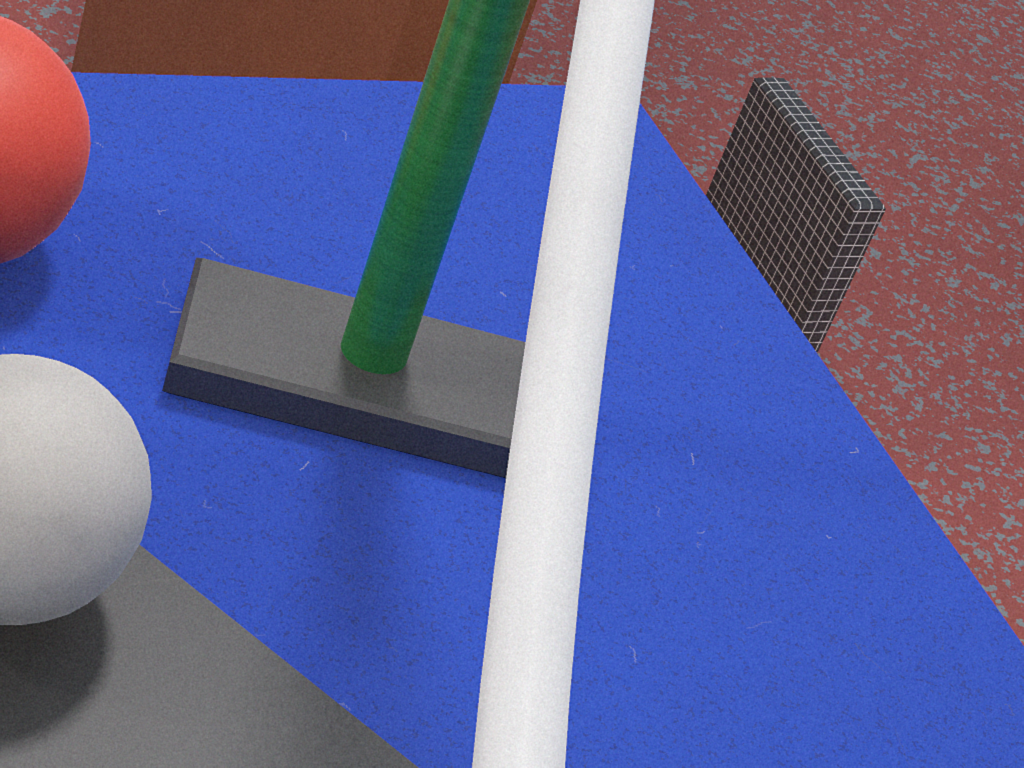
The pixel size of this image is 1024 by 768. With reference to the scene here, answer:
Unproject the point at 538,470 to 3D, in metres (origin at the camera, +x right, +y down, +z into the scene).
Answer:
(0.004, 0.013, 0.343)

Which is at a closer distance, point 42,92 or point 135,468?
point 135,468

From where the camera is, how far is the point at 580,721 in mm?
623

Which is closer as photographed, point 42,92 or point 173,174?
point 42,92

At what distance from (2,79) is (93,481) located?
15.0 cm

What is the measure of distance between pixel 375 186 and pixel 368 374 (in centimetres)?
12.2

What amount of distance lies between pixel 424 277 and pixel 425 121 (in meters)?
0.051

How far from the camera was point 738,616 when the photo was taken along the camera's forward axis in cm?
67.4

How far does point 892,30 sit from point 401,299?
244.8cm

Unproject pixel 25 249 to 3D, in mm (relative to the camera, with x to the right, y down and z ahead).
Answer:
(-141, -39, 678)

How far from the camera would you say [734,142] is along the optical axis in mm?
2174

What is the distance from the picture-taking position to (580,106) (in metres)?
0.384

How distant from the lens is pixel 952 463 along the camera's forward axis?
2.321 meters

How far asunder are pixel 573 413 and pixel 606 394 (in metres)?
0.388

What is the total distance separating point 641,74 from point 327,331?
31.6cm

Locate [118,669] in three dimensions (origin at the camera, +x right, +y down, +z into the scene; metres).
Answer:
(-0.099, 0.072, 0.589)

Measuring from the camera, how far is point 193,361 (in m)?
0.668

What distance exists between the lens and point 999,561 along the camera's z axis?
222.0 cm

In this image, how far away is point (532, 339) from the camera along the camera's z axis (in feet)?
1.185

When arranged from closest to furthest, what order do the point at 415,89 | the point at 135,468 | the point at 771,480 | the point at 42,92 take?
the point at 135,468 → the point at 42,92 → the point at 771,480 → the point at 415,89

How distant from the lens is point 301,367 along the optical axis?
679mm

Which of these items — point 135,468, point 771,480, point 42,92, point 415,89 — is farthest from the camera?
point 415,89
